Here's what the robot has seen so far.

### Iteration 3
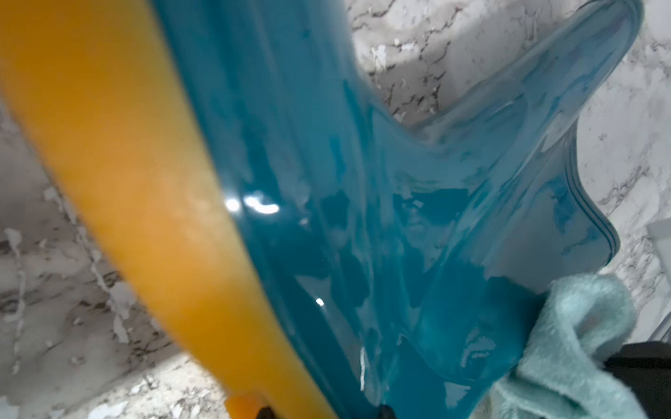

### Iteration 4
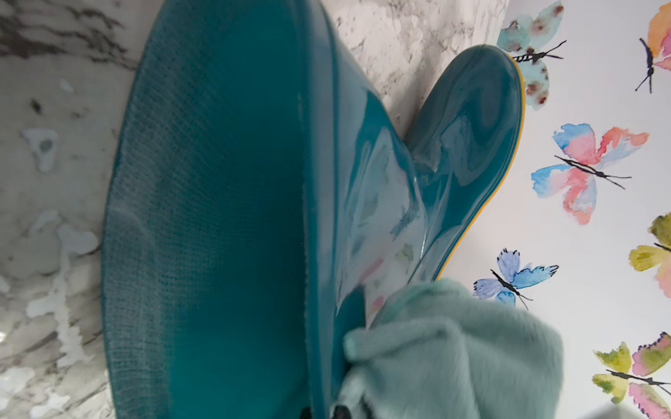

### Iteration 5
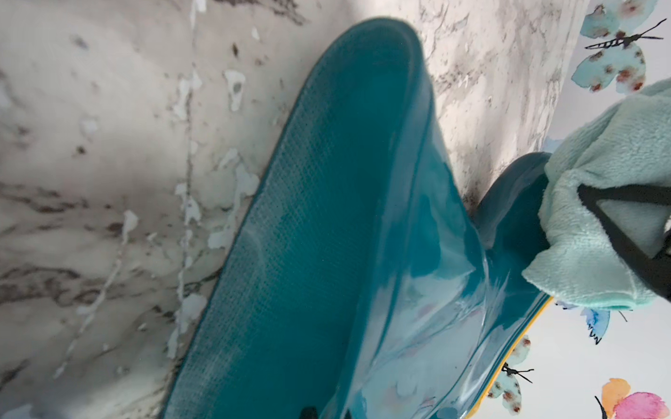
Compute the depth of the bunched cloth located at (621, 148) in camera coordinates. 22.4 cm
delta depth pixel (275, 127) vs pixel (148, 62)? 3.3 cm
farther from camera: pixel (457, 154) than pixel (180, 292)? yep
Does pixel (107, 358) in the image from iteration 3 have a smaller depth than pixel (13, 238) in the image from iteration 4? nope
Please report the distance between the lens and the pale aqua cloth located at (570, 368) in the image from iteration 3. 14.9 cm
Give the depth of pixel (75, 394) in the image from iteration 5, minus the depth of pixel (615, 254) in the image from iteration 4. -47.6 cm
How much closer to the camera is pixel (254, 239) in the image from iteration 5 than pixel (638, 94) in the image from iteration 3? 19.8 cm
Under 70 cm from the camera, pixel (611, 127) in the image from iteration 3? yep
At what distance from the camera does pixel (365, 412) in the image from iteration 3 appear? 7.6 cm
